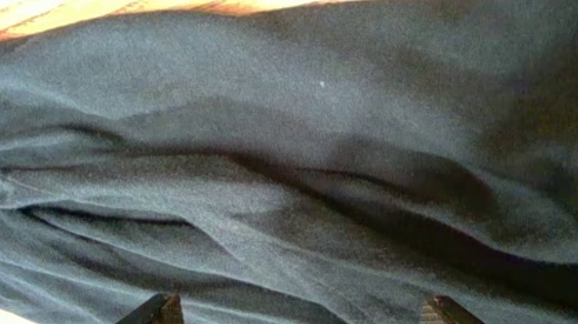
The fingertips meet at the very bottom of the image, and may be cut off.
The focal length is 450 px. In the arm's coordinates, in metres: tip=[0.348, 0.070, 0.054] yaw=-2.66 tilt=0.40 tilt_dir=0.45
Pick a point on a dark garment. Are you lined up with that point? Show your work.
Dark garment: pixel (308, 164)
Where the gripper would land: (351, 231)
Offset right in the image ≈ -0.016 m
Offset up in the image ≈ 0.014 m
Image right, in the arm's axes = (cos(yaw), sin(yaw)) = (cos(-2.66), sin(-2.66)) = (-0.886, -0.463)
Image up, in the arm's axes = (-sin(yaw), cos(yaw)) = (0.463, -0.886)
Move = offset right * image right + offset up * image up = -0.016 * (-0.886, -0.463) + 0.014 * (0.463, -0.886) = (0.021, -0.005) m
New position = tip + move = (0.348, 0.070) + (0.021, -0.005) = (0.369, 0.065) m
Length of the move = sqrt(0.021^2 + (-0.005)^2) = 0.022 m
Lined up (within 0.02 m)? 0.022 >= 0.02, so no
